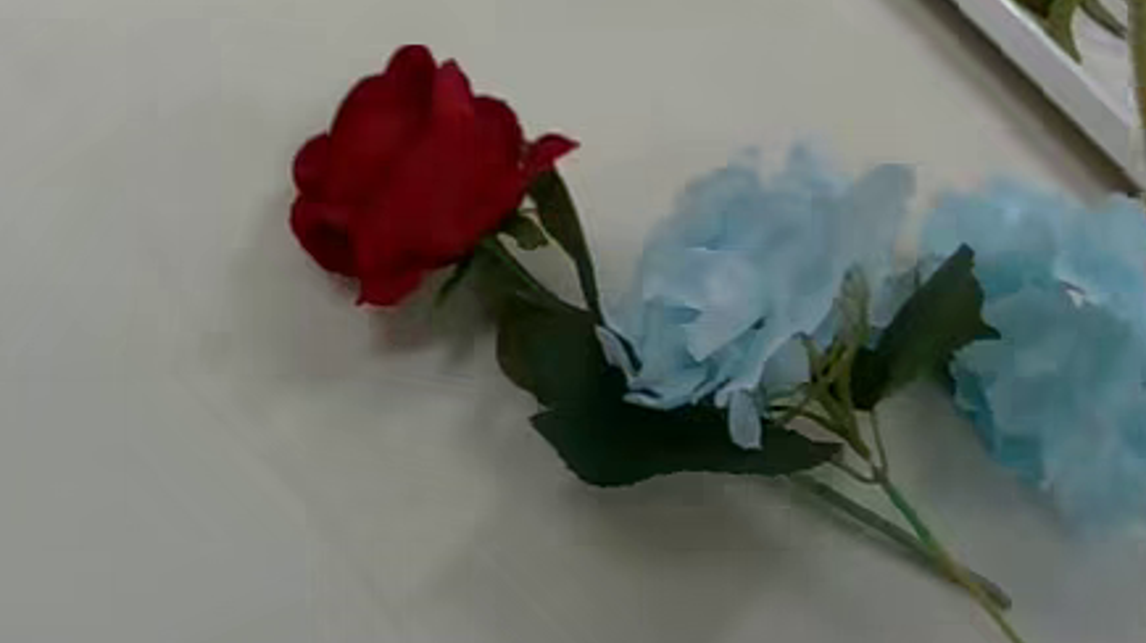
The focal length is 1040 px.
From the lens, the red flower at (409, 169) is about 31 centimetres away.
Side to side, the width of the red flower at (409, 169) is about 8 centimetres.
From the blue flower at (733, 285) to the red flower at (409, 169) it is 10 centimetres.
